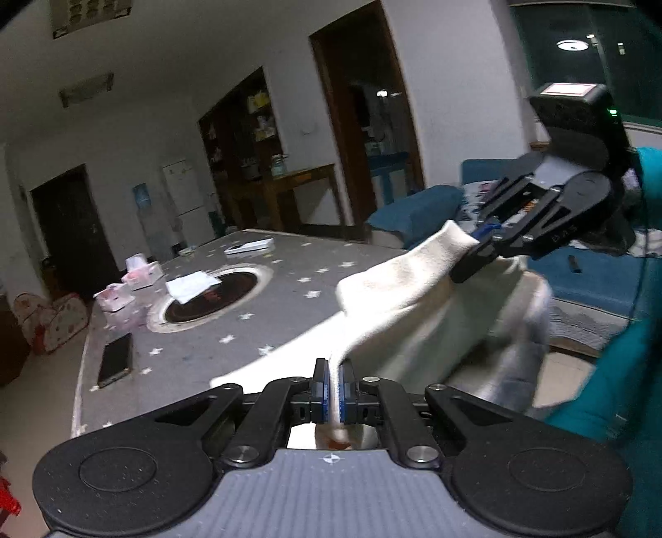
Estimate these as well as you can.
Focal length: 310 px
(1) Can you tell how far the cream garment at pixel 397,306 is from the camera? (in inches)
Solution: 6.8 in.
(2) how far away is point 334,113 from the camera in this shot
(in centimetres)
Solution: 237.4 cm.
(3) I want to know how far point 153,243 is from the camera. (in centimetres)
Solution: 421.5 cm.
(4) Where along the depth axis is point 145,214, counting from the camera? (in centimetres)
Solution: 403.0 cm.
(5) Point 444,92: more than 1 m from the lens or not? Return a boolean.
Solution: True
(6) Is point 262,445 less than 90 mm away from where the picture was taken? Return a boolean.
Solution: True
